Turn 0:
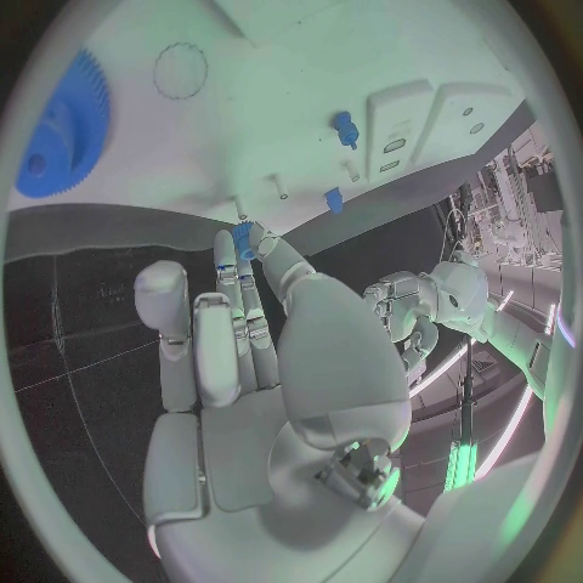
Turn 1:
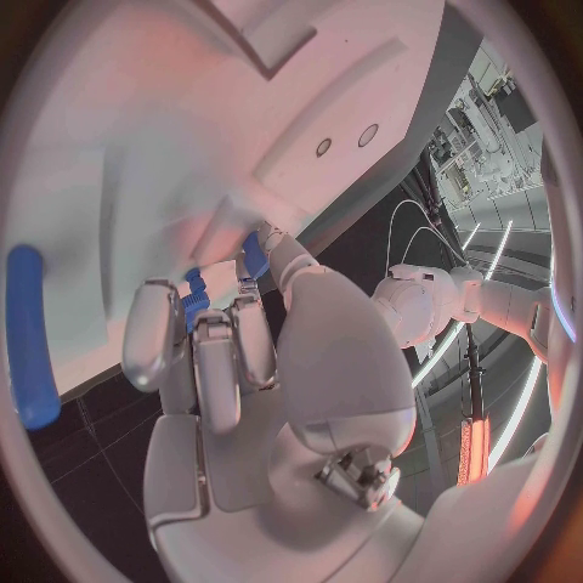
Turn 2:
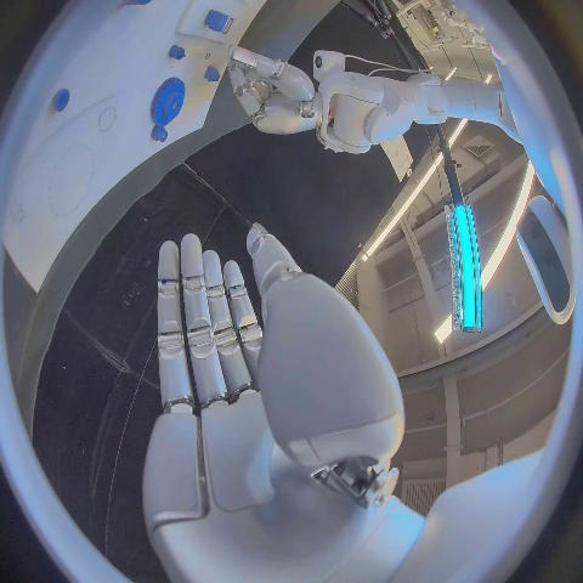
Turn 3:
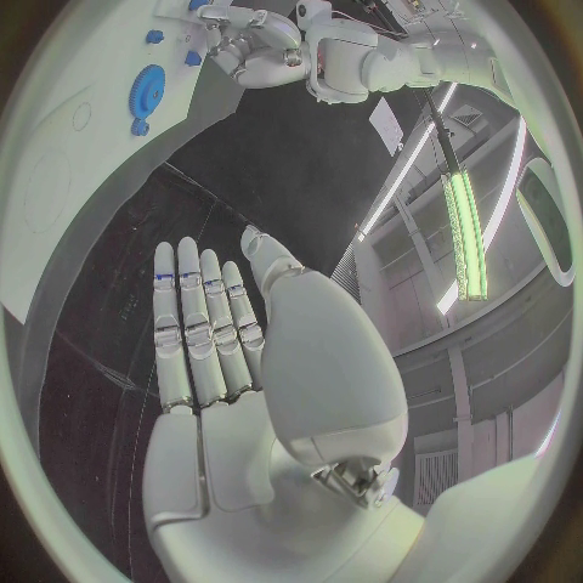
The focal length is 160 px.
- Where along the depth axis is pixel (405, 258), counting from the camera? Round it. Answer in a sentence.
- I'd say 2.33 metres.
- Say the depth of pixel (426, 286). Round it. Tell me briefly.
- Roughly 2.00 metres from the viewpoint.
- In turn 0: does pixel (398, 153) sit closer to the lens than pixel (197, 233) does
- yes
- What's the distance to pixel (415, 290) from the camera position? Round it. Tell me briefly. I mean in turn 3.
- About 2.13 metres.
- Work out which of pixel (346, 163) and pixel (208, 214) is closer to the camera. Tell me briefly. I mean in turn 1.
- Pixel (208, 214).
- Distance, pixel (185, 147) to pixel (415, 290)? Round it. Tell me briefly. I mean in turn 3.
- Just about 3.07 metres.
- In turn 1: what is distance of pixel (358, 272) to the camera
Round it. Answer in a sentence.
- Its depth is about 0.67 metres.
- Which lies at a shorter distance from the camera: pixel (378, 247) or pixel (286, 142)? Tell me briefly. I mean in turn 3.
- Pixel (286, 142), I think.
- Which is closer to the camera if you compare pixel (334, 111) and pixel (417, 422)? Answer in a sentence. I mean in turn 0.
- Pixel (334, 111) is in front.
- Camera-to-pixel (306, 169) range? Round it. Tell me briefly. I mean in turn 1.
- Close to 0.10 metres.
